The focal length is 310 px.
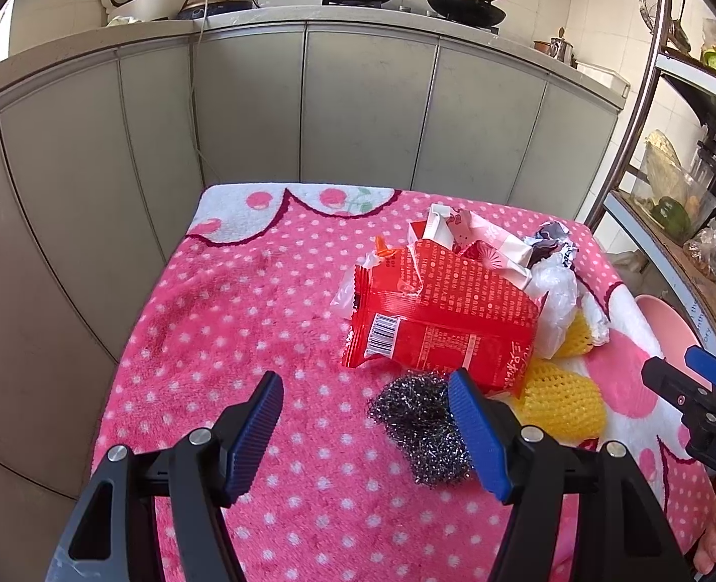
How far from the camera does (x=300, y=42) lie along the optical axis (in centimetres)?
69.1

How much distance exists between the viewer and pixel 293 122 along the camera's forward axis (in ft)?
2.910

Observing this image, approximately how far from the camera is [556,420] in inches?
6.05

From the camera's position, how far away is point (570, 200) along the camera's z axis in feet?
3.461

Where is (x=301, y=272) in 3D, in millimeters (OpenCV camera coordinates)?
(-48, -15, 257)

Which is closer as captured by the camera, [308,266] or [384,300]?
[384,300]

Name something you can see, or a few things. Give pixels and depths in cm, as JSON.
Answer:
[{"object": "pink blanket", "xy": [250, 317], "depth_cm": 22.0}]

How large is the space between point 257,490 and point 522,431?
0.139 meters

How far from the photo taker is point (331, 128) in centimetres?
91.0

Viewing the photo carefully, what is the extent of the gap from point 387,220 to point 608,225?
3.705 ft

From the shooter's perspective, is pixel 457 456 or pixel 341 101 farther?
pixel 341 101

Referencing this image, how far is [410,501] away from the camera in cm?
14.1

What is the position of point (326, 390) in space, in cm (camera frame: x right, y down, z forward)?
(-2.0, 6.3, 18.7)

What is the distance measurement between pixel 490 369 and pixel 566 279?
0.092 m

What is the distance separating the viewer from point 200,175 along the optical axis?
0.985 metres

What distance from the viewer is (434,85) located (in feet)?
2.604

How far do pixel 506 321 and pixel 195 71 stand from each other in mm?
1102

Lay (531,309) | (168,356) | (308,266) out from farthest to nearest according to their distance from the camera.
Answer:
1. (308,266)
2. (168,356)
3. (531,309)
